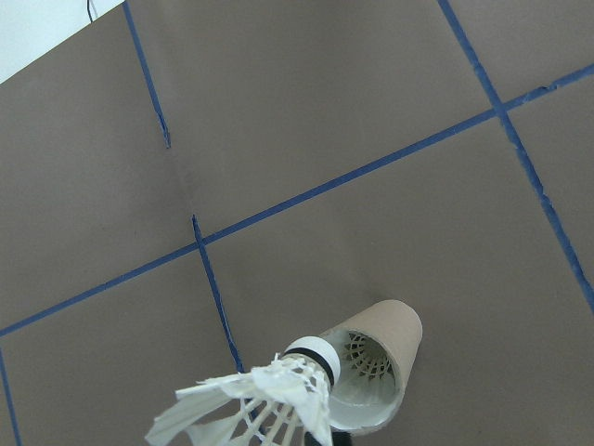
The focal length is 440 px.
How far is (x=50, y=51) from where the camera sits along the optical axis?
0.71m

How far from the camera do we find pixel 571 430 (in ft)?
1.41

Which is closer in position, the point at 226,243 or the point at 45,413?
the point at 226,243

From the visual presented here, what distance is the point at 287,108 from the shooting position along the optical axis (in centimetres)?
56.0

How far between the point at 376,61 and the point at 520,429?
0.43m

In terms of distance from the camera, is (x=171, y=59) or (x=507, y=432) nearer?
(x=507, y=432)

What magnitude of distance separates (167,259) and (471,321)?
1.290 feet

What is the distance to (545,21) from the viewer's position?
18.40 inches

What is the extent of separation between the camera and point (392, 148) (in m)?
0.51

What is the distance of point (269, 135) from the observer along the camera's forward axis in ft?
1.85

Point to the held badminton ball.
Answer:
(269, 409)

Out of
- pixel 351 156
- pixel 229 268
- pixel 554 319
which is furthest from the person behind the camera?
pixel 229 268

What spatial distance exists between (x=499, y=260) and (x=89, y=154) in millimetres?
585

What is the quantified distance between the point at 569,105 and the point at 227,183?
0.40 meters

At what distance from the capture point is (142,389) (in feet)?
1.96

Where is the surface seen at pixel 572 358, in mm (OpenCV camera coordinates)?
(274, 127, 433)

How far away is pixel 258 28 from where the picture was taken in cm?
58.3

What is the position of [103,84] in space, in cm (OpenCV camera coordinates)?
(-29.5, -22.4, 66.5)
